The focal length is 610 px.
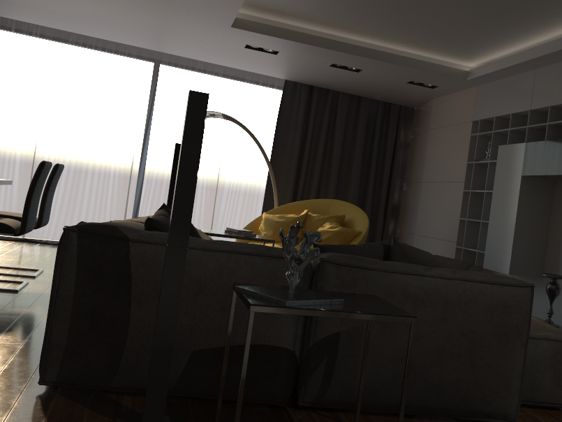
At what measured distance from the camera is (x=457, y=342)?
8.89ft

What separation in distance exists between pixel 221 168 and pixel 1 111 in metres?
2.63

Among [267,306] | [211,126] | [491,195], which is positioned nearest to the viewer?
[267,306]

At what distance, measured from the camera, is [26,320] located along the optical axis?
3935 millimetres

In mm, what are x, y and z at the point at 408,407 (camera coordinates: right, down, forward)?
(575, 891, 2747)

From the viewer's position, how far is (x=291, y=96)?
330 inches

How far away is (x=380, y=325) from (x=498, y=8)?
3233 millimetres

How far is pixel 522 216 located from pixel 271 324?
379 cm

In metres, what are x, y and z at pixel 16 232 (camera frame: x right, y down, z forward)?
(-1.89, 0.15, 4.79)

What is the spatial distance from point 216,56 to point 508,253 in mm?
4124

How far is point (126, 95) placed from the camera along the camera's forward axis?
8139 millimetres

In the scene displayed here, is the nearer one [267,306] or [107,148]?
[267,306]

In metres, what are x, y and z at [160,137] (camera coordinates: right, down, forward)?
(-1.54, -0.95, 8.26)

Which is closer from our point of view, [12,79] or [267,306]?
[267,306]

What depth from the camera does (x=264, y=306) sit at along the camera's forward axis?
2060mm

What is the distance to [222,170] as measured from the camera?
852 cm

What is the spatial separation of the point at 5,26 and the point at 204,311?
6364 mm

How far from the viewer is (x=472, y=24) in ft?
17.2

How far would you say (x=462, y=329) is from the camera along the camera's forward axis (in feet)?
8.91

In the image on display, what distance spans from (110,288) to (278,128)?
5875 mm

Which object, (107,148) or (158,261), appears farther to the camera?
(107,148)

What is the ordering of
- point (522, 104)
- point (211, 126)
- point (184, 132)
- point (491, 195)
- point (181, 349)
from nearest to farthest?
point (184, 132), point (181, 349), point (522, 104), point (491, 195), point (211, 126)

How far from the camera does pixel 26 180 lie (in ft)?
25.8
